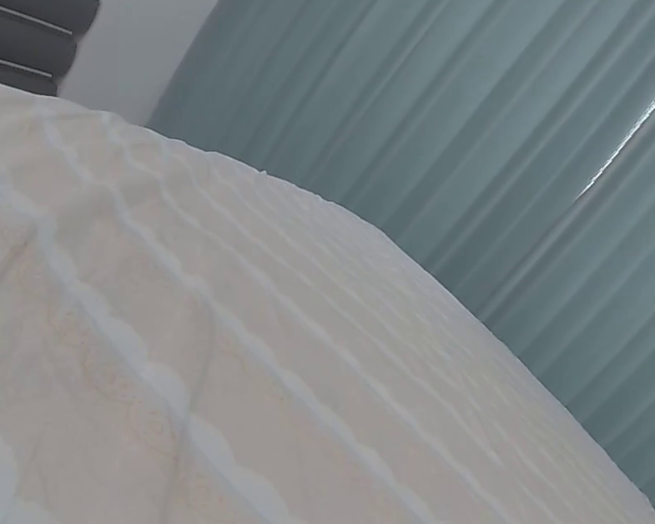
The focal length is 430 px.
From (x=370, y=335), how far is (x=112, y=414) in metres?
0.266

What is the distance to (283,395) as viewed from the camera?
207 mm

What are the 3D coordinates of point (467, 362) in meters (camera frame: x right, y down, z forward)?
(0.183, 0.123, 0.539)

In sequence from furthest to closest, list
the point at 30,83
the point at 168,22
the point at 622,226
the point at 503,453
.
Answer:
the point at 168,22 → the point at 30,83 → the point at 622,226 → the point at 503,453

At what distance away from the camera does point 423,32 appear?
1452 mm

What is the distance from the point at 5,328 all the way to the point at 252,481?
10.7cm

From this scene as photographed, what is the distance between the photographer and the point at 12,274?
155mm

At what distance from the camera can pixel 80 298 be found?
0.563 feet

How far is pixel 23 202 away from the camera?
205 millimetres

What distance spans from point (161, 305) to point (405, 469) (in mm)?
158

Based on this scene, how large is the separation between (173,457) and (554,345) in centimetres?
133.6

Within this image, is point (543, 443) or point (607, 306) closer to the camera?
point (543, 443)

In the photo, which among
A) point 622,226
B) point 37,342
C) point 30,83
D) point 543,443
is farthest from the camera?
point 30,83

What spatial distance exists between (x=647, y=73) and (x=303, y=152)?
1164 mm

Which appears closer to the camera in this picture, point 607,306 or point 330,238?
point 330,238

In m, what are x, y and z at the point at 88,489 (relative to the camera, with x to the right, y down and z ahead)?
(-0.068, 0.060, 0.099)

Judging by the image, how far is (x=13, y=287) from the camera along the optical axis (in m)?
0.149

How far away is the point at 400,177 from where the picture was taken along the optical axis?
4.849 feet

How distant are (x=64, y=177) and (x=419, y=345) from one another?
14.13 inches

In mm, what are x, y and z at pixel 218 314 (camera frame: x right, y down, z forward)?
(-61, 28, 237)

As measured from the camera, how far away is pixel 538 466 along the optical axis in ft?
1.272

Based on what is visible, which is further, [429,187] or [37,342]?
[429,187]

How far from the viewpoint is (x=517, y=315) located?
128.4 centimetres
